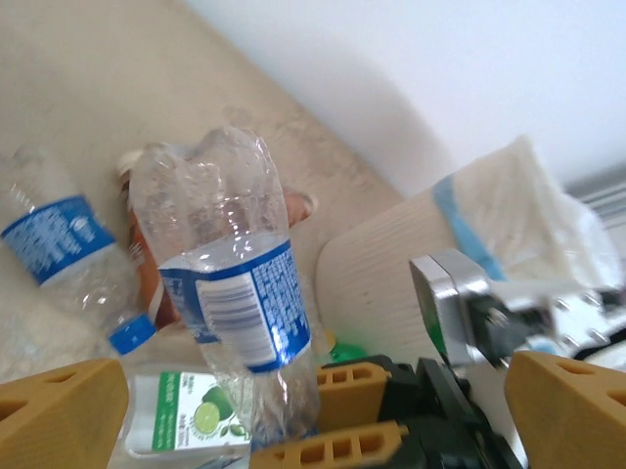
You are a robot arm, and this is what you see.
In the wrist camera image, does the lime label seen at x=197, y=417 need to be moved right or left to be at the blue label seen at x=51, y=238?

left

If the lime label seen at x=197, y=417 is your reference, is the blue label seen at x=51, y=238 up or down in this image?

up

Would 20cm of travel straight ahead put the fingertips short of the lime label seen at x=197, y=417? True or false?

False.

